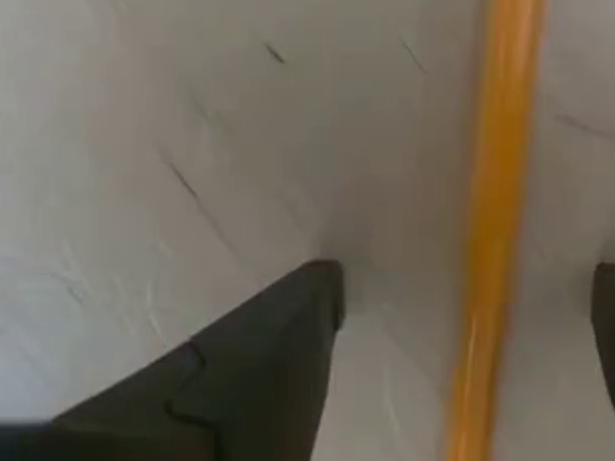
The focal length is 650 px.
<question>What's the depth of the orange pencil at pixel [493, 171] in this frame? Report lengths in cm.</question>
<answer>That's 8.8 cm.</answer>
<question>Depth of pixel [525, 309] minus depth of pixel [205, 349]? Report lengths in cm.</question>
<answer>Close to 2.2 cm.</answer>
<question>Tell me how far into the scene pixel [237, 295] sits, measured from the camera. Report lengths in cm.</question>
<answer>I'd estimate 10.0 cm.</answer>
<question>Next, the distance between pixel [247, 267] and the orange pencil at pixel [493, 171]. Report lengths in cm.</question>
<answer>3.8 cm or so.</answer>
<question>Please tell me the depth of pixel [387, 297] as seen from the camera. Report lengths in cm.</question>
<answer>9.7 cm or so.</answer>
<question>Report the point-to-point distance between pixel [205, 349] and pixel [525, 309]. Report lengths in cm.</question>
<answer>Around 4.9 cm, point to point.</answer>
